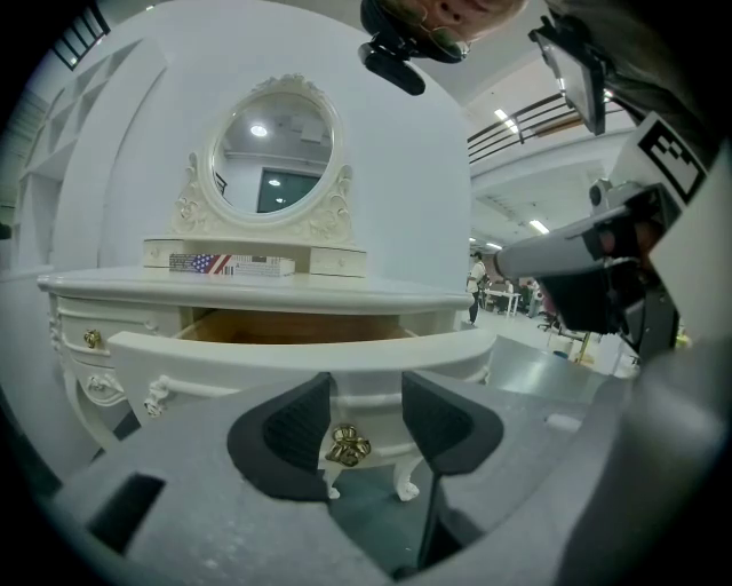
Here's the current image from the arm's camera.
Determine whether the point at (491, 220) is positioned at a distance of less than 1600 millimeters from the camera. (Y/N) N.
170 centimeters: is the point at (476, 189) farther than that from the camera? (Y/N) Y.
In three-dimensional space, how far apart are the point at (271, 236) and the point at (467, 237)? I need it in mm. About 983 millimeters.
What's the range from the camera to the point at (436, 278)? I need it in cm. About 83.2 centimeters.
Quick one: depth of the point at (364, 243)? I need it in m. About 0.671 meters.
